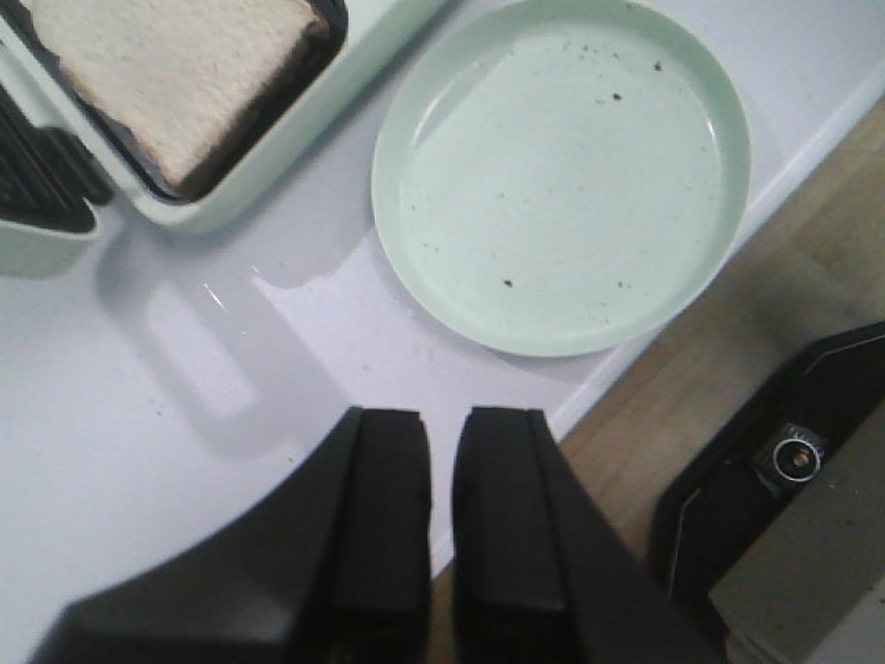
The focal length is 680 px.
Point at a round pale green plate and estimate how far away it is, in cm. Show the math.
Location: (560, 180)
Opposite edges: (374, 177), (748, 177)
Size in the image = 748 - 374 = 374 px
Physical size ≈ 18.3 cm
Depth = focal length · physical size / size in the image = 680 · 18.3 / 374 = 33.3 cm
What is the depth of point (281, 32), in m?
0.31
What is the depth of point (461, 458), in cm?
10.3
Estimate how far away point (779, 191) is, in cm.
32.5
